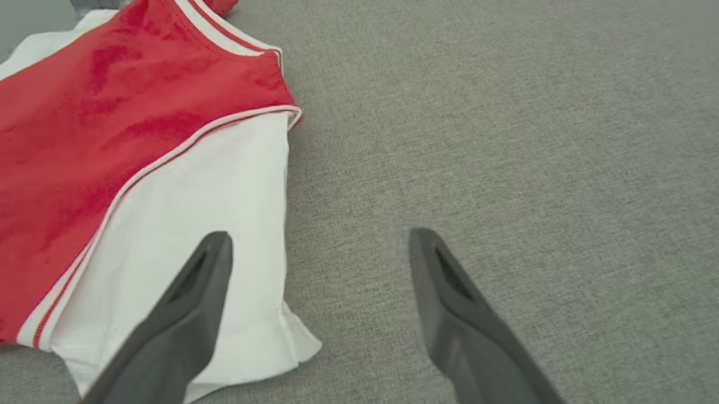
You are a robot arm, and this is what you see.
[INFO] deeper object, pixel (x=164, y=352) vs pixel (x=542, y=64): pixel (x=542, y=64)
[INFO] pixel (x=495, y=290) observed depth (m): 0.20
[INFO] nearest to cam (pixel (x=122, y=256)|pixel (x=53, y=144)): pixel (x=122, y=256)
